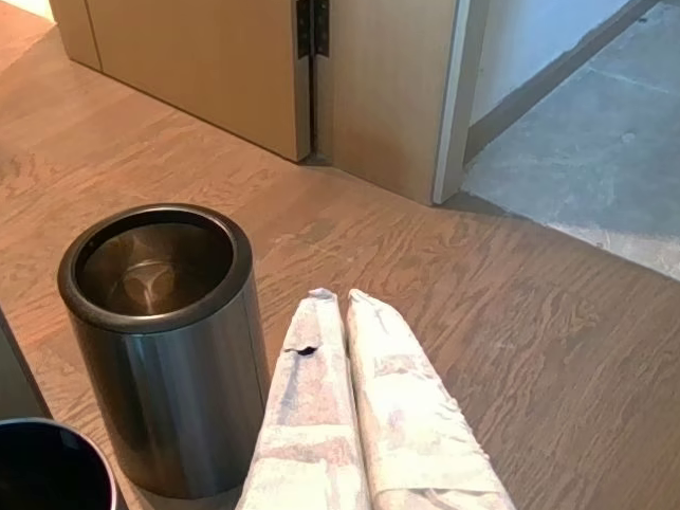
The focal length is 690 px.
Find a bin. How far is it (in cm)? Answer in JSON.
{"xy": [161, 341], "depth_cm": 68.7}
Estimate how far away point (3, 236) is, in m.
1.284
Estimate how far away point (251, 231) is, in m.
1.264
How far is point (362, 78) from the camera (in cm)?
121.7
